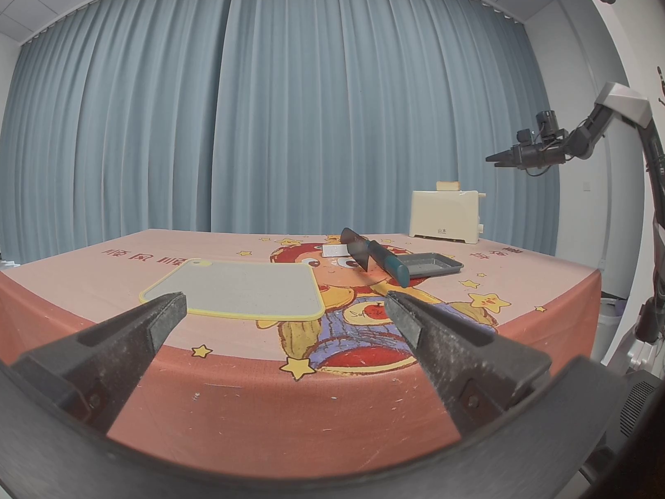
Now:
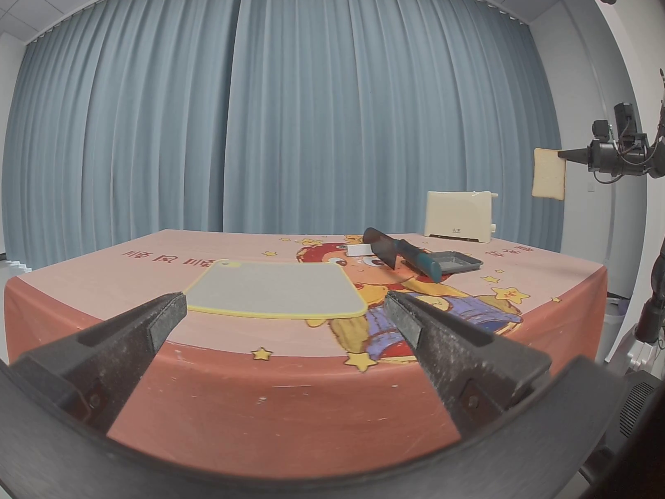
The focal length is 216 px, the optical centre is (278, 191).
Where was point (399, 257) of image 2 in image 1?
[371, 259]
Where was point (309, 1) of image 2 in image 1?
[299, 0]
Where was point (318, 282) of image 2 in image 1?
[283, 283]
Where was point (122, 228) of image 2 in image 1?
[113, 229]
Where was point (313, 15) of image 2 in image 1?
[304, 14]
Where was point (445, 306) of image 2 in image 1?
hidden
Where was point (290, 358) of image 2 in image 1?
[228, 358]
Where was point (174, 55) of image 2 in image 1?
[164, 55]
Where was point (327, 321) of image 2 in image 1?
[278, 323]
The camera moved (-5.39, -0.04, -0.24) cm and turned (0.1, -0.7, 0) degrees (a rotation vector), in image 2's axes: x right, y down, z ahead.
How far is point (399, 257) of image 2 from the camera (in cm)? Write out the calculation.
Same point in image 1: (371, 259)
Lens distortion: too large to triangulate
Estimated depth ≈ 44.1 cm
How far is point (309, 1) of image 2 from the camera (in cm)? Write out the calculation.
Same point in image 1: (299, 0)
Lens distortion: too large to triangulate
Estimated depth ≈ 122.7 cm
